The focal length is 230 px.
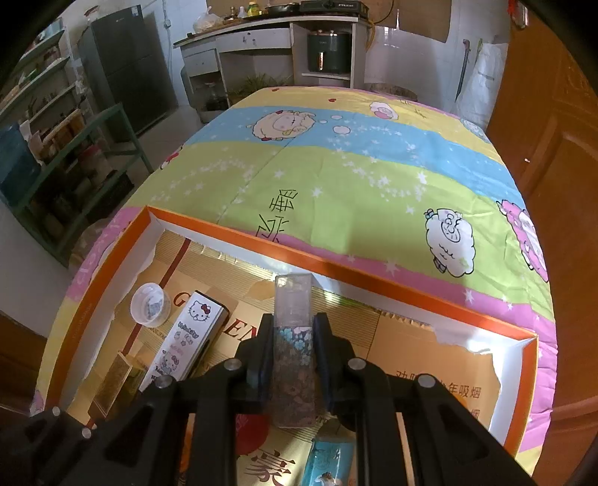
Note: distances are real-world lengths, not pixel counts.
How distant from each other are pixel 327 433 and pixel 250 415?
4.2 centimetres

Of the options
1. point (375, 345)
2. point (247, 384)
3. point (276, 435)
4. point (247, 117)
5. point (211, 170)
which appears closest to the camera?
point (247, 384)

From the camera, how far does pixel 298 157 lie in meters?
0.223

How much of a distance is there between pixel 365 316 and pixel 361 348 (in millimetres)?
20

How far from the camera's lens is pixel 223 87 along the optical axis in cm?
121.7

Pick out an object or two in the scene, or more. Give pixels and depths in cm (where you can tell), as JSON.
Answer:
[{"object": "tray", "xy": [408, 295], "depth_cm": 10.8}, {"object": "clear flower-patterned case", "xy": [293, 359]}, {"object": "sheep-print cloth", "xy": [336, 168], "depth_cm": 20.9}]

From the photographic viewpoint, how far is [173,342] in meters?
0.116

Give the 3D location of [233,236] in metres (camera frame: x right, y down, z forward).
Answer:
(-0.038, -0.015, 0.134)

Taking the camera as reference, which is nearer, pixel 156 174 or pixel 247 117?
pixel 156 174

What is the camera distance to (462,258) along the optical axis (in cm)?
14.8

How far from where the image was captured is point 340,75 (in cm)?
94.6

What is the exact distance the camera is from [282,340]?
0.359 feet

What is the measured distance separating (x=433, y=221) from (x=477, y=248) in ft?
0.154

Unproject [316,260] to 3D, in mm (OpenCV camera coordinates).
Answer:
(10, 0, 119)

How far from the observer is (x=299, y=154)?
226 mm

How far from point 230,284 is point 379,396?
11.4cm

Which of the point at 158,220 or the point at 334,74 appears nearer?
the point at 158,220

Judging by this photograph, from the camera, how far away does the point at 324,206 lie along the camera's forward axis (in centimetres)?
18.2
